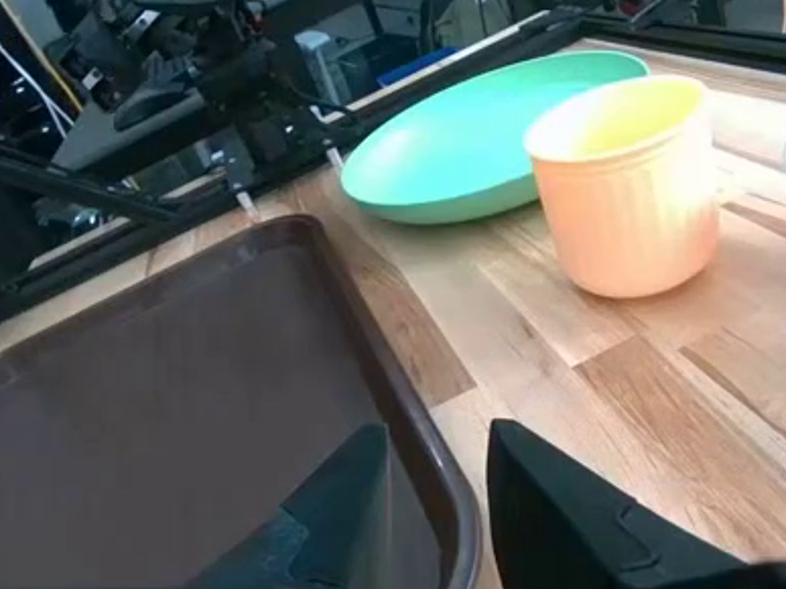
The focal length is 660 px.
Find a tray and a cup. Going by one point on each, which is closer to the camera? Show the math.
Tray: pixel (86, 468), depth ≈ 42.3 cm
Cup: pixel (618, 208), depth ≈ 30.9 cm
Compare the depths: 30.9 < 42.3
Closer: cup
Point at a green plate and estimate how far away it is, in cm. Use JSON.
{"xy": [437, 169], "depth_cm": 58.1}
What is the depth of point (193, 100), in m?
1.01
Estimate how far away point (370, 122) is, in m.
0.74
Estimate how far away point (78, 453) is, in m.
0.44
